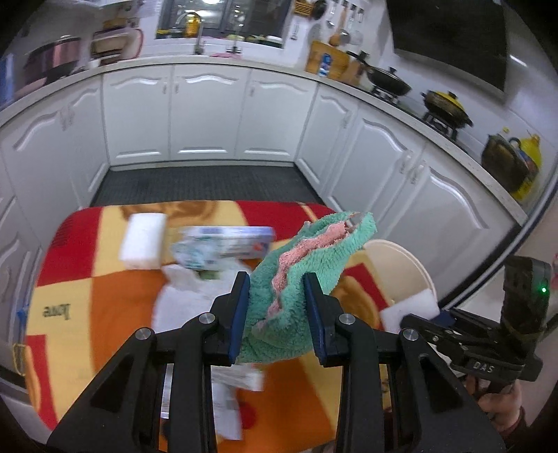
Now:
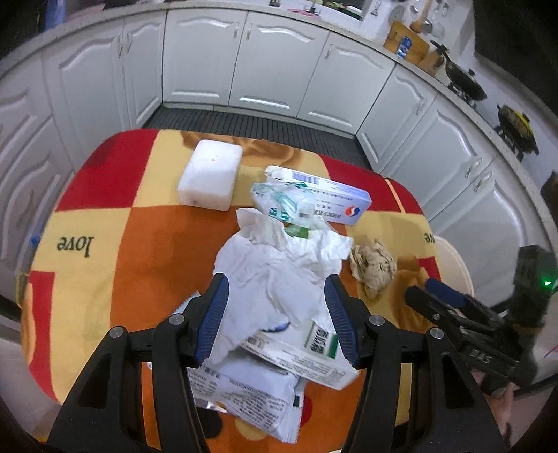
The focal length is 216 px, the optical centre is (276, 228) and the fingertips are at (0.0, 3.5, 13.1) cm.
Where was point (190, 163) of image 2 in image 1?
[128, 235]
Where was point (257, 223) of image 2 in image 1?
[177, 275]
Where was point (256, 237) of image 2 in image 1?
[180, 286]
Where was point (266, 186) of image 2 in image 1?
[181, 244]
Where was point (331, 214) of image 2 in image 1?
[242, 253]
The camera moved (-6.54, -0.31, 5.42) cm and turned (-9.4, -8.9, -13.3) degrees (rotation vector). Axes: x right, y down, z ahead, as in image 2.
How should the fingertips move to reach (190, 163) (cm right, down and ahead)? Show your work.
Same point in image 1: (128, 235)
Lens distortion: too large to triangulate
Depth by eye ≈ 21.5 cm
Right of the camera ≈ -9.3 cm
Down from the camera ≈ -7.0 cm
From the fingertips = (right, down, depth) - fingertips = (-9.3, -7.0, 21.5) - (0.0, 3.5, 13.1) = (-9.3, -10.5, 8.4) cm
Would closing now pinch that exact spot? no
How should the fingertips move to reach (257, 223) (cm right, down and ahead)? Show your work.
Same point in image 1: (177, 275)
Lens distortion: too large to triangulate
Depth by eye ≈ 19.9 cm
Right of the camera = (x - centre x) * depth / focal length = (257 - 276) * 19.9 / 216 = -1.8 cm
Down from the camera = (y - centre y) * depth / focal length = (223 - 228) * 19.9 / 216 = -0.5 cm
From the fingertips = (right, down, depth) - fingertips = (-1.8, -0.5, 19.9) - (0.0, 3.5, 13.1) = (-1.8, -4.0, 6.8) cm
Would closing now pinch that exact spot? no
